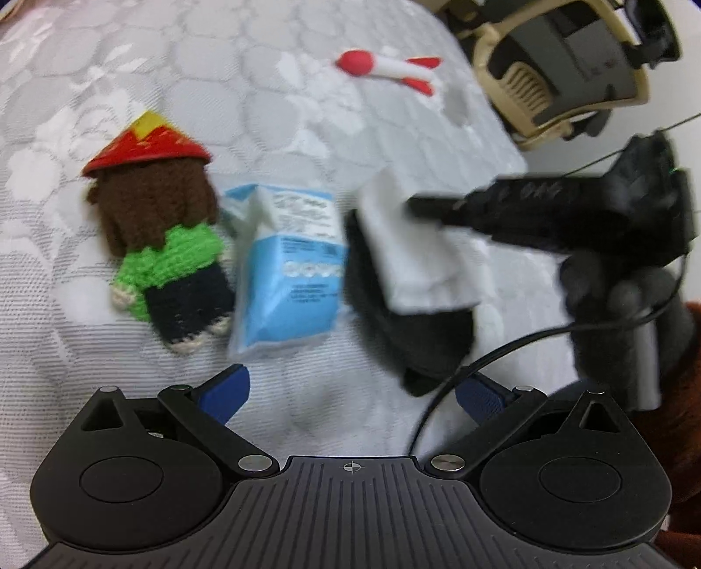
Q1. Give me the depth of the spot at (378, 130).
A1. 316 mm

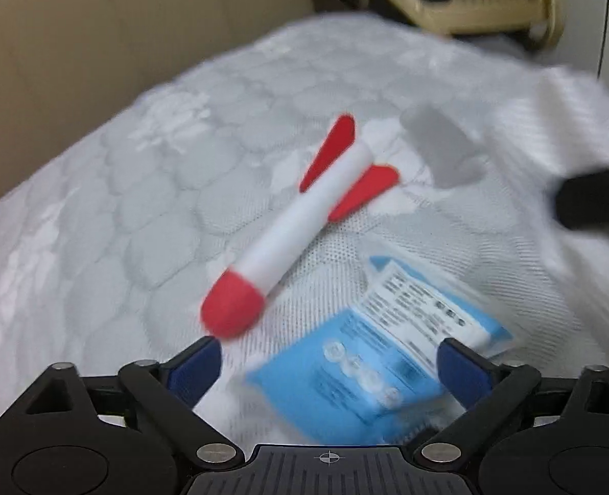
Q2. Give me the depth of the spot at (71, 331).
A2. 247 mm

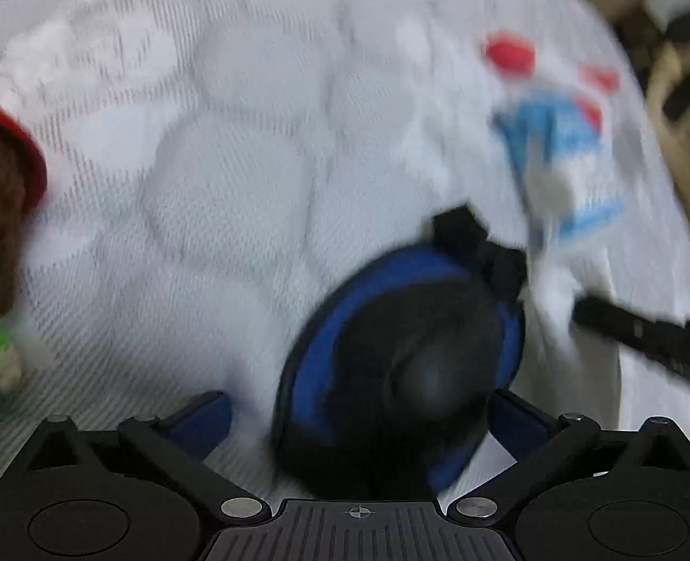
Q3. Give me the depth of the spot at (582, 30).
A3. 440 mm

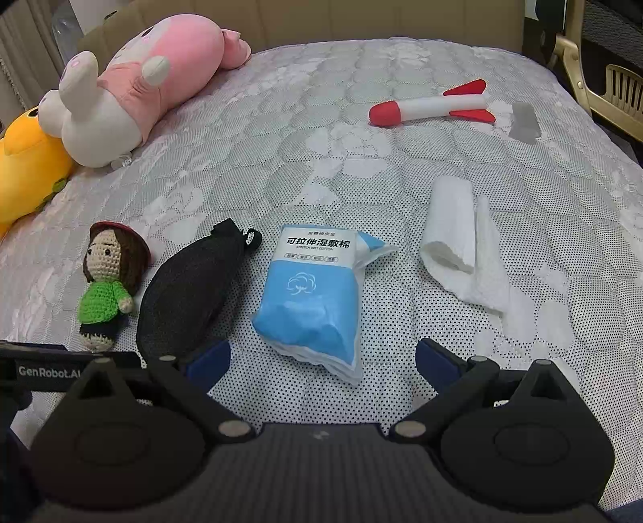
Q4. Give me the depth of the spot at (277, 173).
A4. 315 mm

